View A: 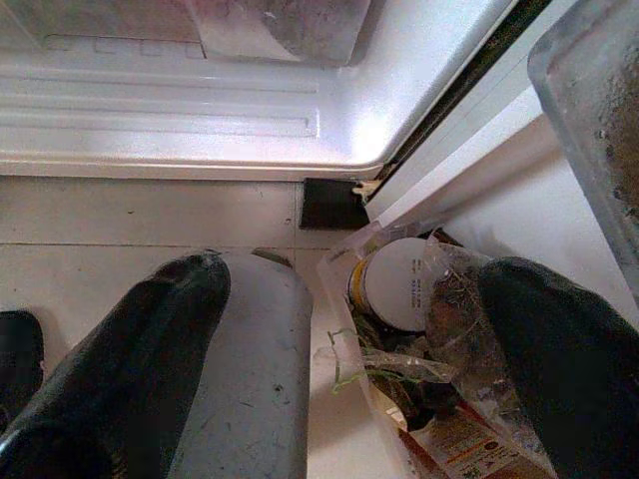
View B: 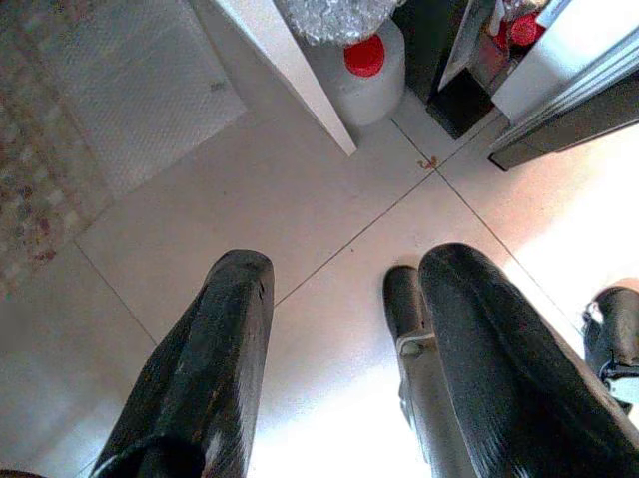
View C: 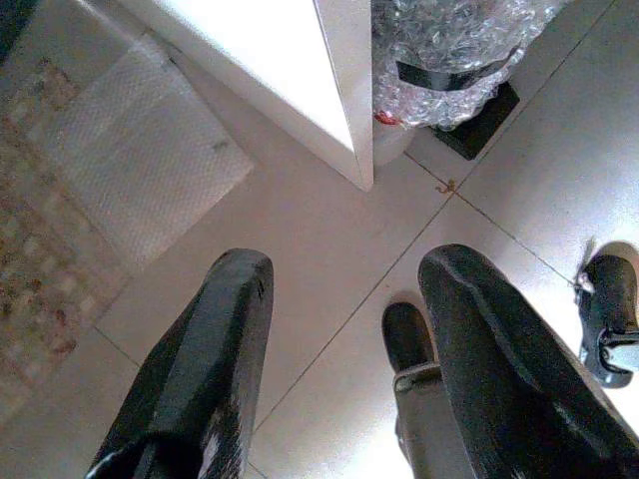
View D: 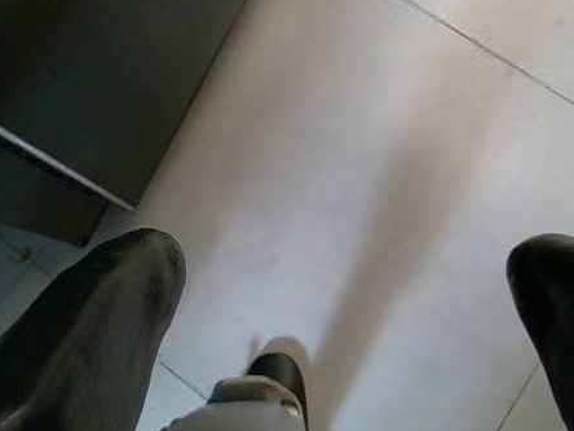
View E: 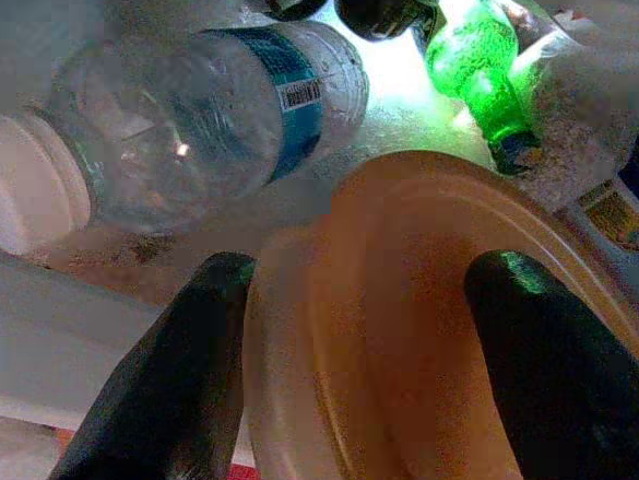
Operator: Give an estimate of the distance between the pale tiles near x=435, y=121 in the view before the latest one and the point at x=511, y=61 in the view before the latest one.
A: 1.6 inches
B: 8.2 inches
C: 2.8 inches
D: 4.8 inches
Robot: D
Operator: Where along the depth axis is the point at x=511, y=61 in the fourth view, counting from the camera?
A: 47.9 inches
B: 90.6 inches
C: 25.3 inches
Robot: C
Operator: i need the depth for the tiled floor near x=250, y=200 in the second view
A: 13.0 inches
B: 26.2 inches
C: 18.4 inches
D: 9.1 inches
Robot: B
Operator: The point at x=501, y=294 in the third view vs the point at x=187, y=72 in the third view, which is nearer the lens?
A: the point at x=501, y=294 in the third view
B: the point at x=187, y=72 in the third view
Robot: A
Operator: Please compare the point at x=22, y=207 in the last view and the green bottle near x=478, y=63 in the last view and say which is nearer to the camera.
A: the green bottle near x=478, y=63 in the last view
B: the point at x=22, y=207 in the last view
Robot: B
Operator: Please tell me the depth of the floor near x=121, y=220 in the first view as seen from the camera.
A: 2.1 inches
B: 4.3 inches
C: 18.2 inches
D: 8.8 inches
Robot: C
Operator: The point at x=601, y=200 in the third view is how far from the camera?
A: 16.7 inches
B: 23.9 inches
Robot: B
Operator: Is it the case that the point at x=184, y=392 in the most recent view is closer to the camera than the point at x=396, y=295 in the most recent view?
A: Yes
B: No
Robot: A
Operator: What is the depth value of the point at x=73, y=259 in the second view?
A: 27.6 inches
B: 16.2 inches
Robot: A
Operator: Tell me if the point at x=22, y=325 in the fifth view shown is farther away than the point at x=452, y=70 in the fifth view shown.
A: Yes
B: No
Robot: B
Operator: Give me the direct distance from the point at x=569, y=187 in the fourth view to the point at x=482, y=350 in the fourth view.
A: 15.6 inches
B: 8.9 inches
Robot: B
